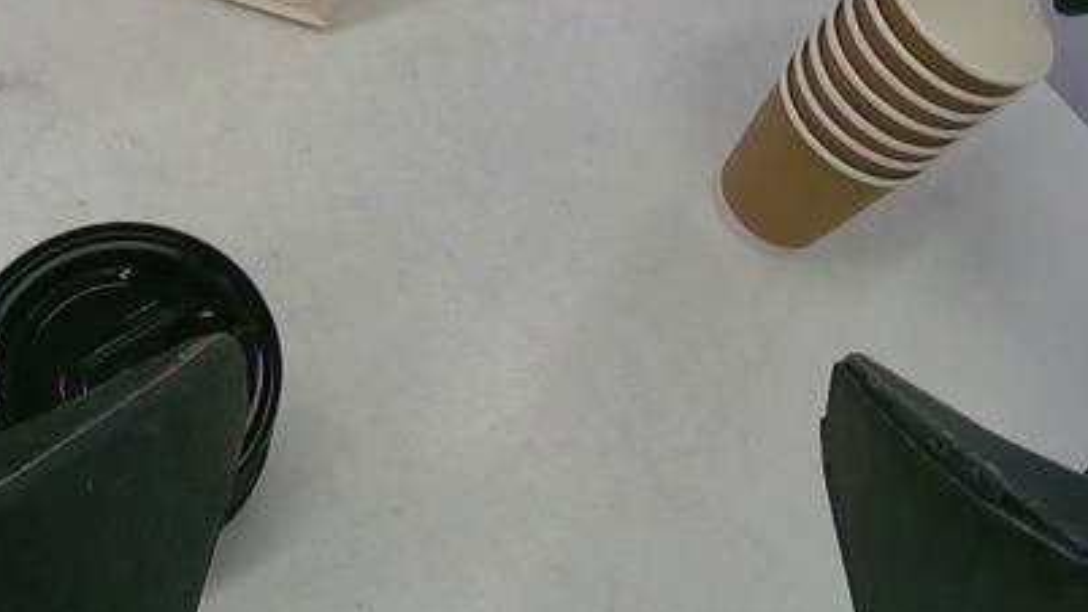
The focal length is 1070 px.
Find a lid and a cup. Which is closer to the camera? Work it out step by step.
Lid: pixel (98, 301), depth ≈ 32.0 cm
Cup: pixel (791, 193), depth ≈ 52.9 cm
Comparison: 32.0 < 52.9
Answer: lid
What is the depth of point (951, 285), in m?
0.61
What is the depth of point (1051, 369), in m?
0.61
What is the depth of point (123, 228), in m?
0.32
